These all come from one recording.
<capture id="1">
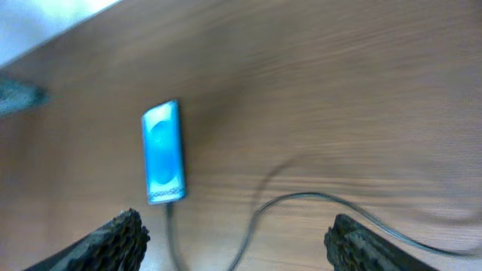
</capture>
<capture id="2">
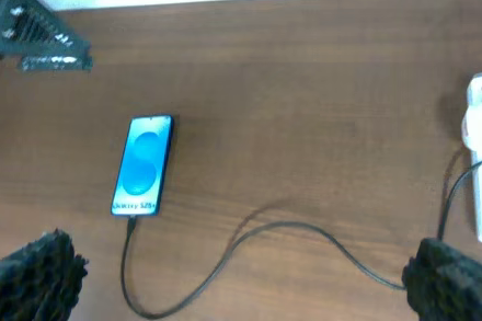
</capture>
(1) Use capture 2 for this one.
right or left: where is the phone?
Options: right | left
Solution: left
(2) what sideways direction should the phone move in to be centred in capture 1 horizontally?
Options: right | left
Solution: right
